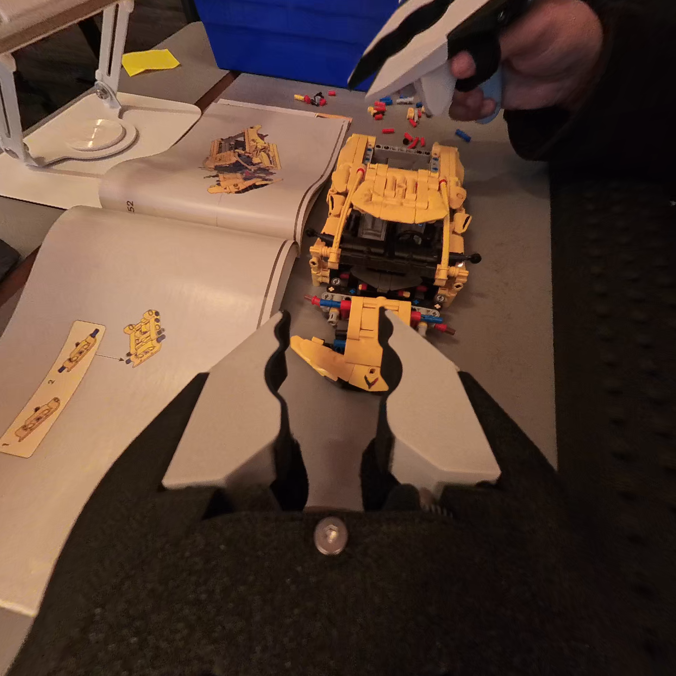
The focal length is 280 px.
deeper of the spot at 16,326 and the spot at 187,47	the spot at 187,47
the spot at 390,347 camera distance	10.5 centimetres
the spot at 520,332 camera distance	23.3 centimetres
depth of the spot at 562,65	23.3 centimetres
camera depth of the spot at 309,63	41.0 centimetres
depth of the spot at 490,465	6.5 centimetres
